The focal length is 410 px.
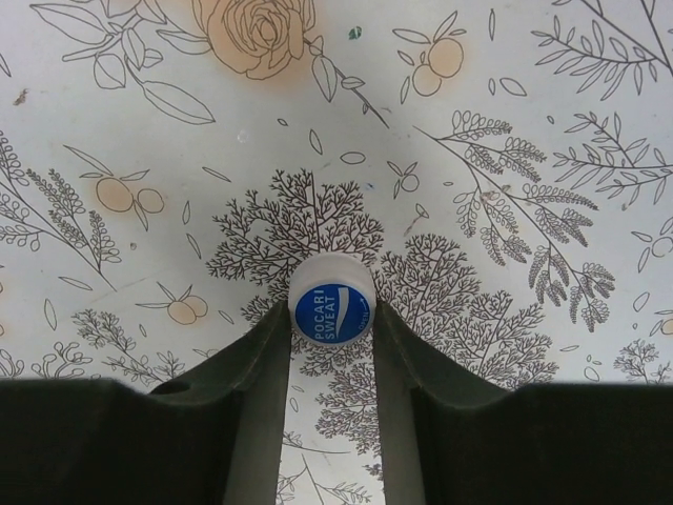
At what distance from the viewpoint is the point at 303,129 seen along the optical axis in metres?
0.121

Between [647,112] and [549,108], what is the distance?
31mm

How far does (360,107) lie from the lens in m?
0.119

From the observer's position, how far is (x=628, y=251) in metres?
0.147

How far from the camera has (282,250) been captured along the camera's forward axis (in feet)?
0.461

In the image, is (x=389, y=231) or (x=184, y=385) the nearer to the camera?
(x=184, y=385)

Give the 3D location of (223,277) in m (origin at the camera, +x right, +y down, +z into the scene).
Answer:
(-0.040, 0.007, 0.145)

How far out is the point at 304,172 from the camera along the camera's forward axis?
0.418ft

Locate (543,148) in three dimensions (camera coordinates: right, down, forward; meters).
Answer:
(0.064, -0.034, 0.127)

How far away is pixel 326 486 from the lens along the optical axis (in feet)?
0.683

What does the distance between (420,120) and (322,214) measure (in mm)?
41

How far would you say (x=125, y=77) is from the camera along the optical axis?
112mm

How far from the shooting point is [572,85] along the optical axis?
0.118 metres

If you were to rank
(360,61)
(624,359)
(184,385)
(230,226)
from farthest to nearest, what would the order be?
(624,359) > (230,226) > (360,61) > (184,385)

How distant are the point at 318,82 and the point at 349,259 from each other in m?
0.057

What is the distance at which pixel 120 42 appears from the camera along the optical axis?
4.24 inches

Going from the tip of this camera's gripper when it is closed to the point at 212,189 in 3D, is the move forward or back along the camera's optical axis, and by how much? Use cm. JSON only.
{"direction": "back", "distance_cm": 2.0}

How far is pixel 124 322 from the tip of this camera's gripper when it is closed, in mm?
78

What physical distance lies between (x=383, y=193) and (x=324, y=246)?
27 mm

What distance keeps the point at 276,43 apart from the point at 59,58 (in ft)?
0.190

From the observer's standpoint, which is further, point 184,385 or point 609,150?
point 609,150

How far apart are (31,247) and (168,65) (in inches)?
3.07

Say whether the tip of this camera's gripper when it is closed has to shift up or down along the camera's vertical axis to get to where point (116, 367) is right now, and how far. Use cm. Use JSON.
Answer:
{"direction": "down", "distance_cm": 2.5}

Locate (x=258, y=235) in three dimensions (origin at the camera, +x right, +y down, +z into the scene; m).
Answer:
(-0.026, -0.007, 0.137)

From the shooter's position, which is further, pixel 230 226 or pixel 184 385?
pixel 230 226

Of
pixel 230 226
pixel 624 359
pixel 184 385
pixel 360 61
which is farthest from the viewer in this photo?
pixel 624 359

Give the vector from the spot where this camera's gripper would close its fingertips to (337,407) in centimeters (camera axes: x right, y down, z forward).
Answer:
(0.1, 4.7, 3.1)
